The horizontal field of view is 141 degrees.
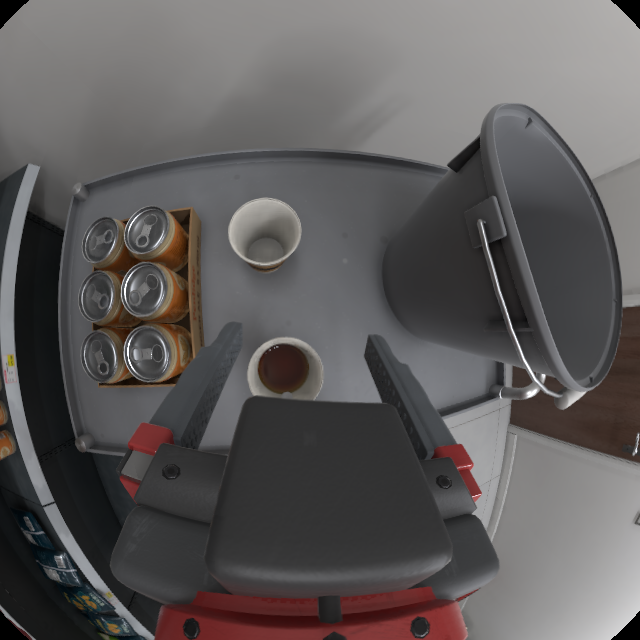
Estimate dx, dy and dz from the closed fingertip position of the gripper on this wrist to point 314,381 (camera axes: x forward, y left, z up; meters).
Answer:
(0.107, -0.004, -0.053)

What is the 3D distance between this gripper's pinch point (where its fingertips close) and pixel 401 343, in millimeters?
251

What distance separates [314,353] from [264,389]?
0.246ft

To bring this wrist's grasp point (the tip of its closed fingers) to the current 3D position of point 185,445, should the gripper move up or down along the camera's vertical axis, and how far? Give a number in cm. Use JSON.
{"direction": "down", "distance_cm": 2.9}

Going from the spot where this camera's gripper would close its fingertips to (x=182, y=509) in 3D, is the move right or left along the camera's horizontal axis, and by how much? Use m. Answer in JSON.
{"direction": "left", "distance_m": 0.019}

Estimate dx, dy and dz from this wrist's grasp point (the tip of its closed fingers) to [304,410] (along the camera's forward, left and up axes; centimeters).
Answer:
(-12.2, -0.7, -0.3)

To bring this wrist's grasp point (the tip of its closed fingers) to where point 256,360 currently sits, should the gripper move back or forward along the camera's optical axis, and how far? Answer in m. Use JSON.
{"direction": "forward", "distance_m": 0.103}

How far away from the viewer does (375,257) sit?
37.8 cm

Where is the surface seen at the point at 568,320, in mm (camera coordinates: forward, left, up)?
(231, -325, -1)

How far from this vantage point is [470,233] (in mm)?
144

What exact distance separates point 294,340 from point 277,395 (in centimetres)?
7.6

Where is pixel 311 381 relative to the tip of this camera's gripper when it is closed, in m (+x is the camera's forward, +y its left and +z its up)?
(0.116, 0.000, -0.055)

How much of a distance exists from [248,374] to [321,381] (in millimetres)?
74

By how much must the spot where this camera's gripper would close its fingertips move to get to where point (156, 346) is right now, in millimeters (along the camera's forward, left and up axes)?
(65, 160, -14)

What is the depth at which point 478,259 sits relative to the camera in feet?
0.517

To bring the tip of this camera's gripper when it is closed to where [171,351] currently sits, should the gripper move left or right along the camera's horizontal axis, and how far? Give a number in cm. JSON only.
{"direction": "left", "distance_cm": 14.3}

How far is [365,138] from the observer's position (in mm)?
722

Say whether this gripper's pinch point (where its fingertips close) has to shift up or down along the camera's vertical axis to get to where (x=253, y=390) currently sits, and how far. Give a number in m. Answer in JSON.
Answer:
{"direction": "down", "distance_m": 0.057}

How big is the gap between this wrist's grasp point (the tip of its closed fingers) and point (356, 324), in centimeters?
20.9

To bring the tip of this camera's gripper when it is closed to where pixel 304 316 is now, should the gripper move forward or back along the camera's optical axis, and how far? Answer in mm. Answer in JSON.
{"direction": "forward", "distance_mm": 187}
